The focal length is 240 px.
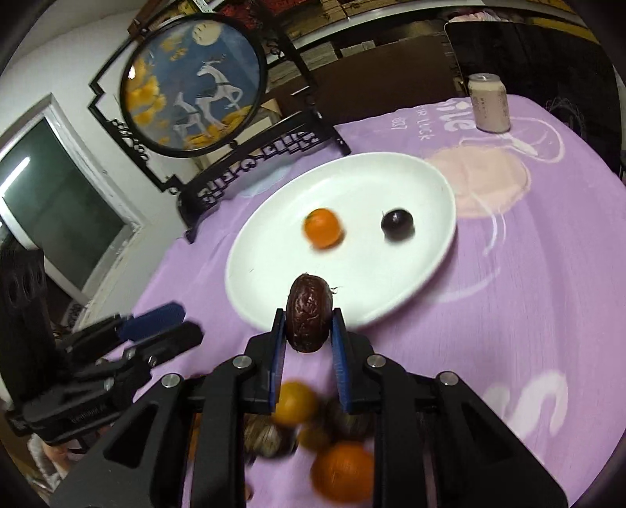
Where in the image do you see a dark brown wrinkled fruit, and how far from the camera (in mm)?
(309, 317), 108 mm

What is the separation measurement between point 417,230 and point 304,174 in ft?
0.63

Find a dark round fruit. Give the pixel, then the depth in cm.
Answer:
(397,224), 20.1 cm

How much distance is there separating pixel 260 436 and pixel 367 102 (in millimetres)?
1129

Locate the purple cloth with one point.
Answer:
[528, 274]

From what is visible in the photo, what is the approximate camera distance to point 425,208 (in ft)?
0.71

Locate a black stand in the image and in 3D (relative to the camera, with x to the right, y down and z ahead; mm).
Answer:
[192,82], at (-218, -321, 321)

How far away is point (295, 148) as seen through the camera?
464mm

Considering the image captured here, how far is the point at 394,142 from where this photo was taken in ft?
1.18

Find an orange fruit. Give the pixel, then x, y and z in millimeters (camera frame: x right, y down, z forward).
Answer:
(323,228), at (13, -27, 238)

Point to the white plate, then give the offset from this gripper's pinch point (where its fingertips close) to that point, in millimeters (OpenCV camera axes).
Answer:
(411, 289), offset (65, -14, 18)

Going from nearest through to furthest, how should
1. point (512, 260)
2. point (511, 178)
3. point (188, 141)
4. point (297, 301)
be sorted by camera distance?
1. point (297, 301)
2. point (512, 260)
3. point (511, 178)
4. point (188, 141)

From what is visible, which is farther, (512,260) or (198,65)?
(198,65)

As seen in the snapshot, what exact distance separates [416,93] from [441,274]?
37.88 inches

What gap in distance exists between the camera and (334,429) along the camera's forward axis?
124mm

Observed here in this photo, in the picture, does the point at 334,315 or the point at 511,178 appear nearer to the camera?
the point at 334,315

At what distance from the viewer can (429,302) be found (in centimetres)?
17.1

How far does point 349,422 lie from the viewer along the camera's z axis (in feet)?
0.40

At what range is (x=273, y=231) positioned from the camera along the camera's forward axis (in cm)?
32.1

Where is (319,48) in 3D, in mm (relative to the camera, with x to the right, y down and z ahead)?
(42, -927, 780)

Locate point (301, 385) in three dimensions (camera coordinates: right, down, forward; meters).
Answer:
(-0.006, 0.089, 0.149)

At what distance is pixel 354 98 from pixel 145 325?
1098 millimetres

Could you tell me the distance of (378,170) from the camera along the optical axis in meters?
0.29
